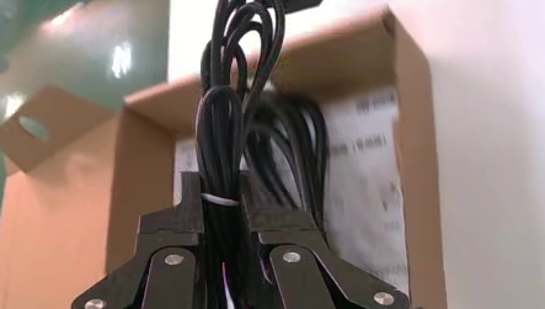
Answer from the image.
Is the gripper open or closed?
The gripper is mostly closed, with its jaws brought in around something.
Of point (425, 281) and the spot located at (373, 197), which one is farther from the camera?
the spot located at (373, 197)
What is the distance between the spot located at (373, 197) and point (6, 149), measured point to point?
0.31 m
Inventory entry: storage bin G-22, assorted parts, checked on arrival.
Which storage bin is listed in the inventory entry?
Bin G-22
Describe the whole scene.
A black gripper holds a tied bundle of black cable above an open brown cardboard box. More black cable lies inside the box, along with a white surface bearing printed text. A pale surface is on the right, and a shiny greenish area is at the upper left.
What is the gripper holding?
A bundle of black cable
